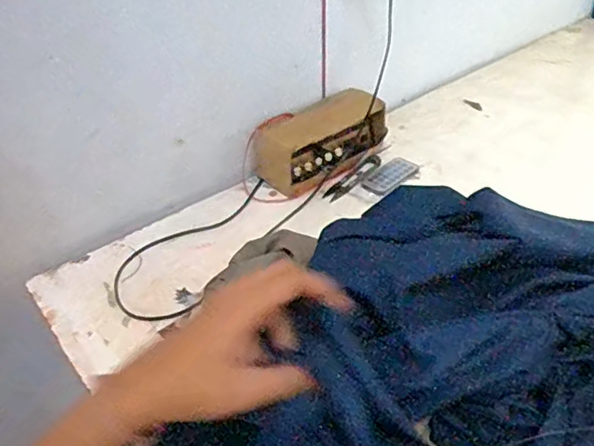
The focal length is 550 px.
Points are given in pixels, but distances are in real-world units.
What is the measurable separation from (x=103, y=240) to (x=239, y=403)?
1.316 ft

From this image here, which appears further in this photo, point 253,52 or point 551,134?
point 551,134

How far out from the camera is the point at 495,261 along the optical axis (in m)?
0.450

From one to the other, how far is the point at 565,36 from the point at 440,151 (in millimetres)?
508

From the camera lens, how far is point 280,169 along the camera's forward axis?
29.03 inches

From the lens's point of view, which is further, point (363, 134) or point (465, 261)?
point (363, 134)

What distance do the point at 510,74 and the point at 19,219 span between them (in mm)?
809

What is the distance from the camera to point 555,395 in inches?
15.40

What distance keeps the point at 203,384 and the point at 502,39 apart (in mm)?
907

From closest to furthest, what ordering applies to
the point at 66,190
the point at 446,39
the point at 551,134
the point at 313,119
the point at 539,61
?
1. the point at 66,190
2. the point at 313,119
3. the point at 551,134
4. the point at 446,39
5. the point at 539,61

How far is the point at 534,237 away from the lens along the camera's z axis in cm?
47.4

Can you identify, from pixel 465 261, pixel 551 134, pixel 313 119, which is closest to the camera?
pixel 465 261

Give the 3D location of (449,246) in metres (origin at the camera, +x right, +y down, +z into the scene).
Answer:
(0.126, 0.019, 0.455)

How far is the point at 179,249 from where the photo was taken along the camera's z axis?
2.158ft

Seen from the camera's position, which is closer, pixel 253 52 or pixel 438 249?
pixel 438 249

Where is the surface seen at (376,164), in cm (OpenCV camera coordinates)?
(11.0, -8.1, 76.4)

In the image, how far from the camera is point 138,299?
59.9cm

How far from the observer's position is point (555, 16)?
1.086 m

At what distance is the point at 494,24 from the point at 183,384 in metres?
0.887

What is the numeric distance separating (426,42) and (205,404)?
0.731m

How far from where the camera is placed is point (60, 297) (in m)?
0.605

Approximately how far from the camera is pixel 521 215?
1.603ft

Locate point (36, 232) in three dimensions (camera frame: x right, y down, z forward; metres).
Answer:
(-0.295, 0.010, 0.625)
